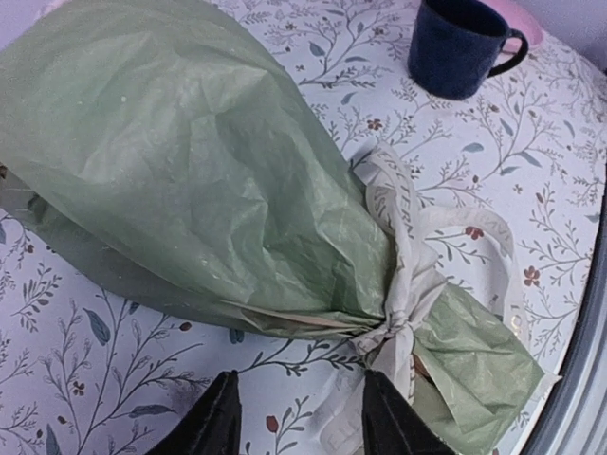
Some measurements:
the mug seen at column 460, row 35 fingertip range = 0.27m.
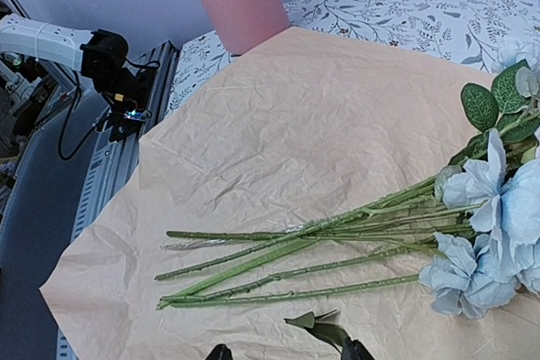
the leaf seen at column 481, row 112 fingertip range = 0.21m.
